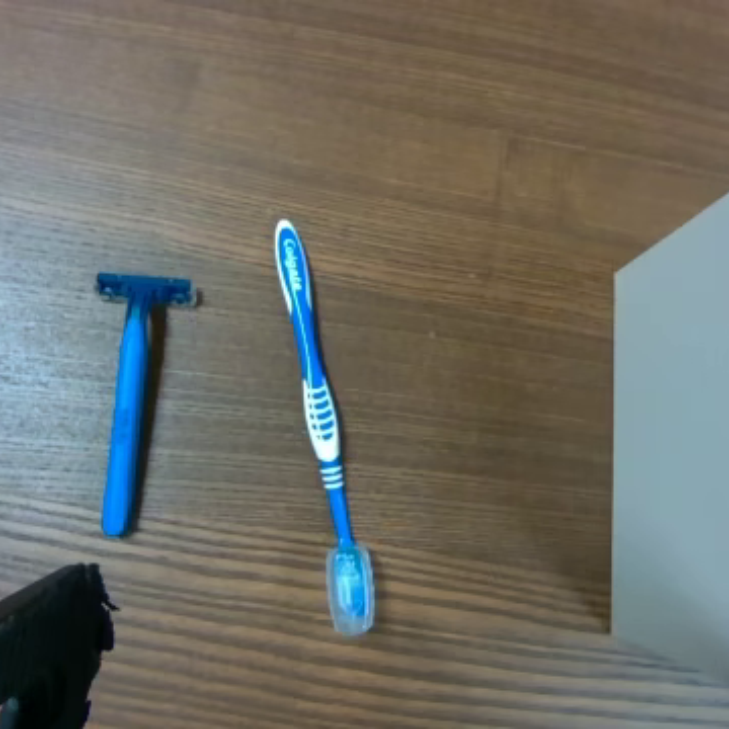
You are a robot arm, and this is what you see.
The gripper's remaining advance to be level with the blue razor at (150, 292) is 0.20 m.
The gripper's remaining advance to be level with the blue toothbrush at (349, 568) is 0.14 m.
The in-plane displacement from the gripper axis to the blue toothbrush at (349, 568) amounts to 0.03 m to the left and 0.12 m down.
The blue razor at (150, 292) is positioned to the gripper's left.
